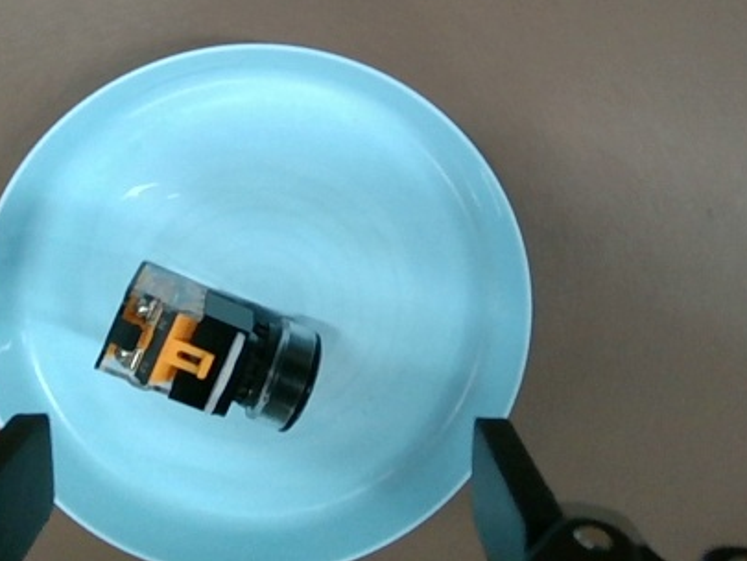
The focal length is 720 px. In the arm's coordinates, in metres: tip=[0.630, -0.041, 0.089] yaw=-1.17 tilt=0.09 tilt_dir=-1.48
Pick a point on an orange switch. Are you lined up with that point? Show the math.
Orange switch: at (207, 362)
Where the gripper would land: (257, 361)
Offset right in the image ≈ -0.015 m
Offset up in the image ≈ 0.001 m
Image right, in the arm's axes = (cos(yaw), sin(yaw)) = (cos(-1.17), sin(-1.17)) = (0.390, -0.921)
Image up, in the arm's axes = (-sin(yaw), cos(yaw)) = (0.921, 0.390)
Move = offset right × image right + offset up × image up = -0.015 × (0.390, -0.921) + 0.001 × (0.921, 0.390) = (-0.005, 0.014) m
Goal = tip + move = (0.630, -0.041) + (-0.005, 0.014) = (0.625, -0.027) m
Distance to move = √((-0.005)² + 0.014²) = 0.015 m
Lined up (within 0.02 m)? 0.015 < 0.02, so yes
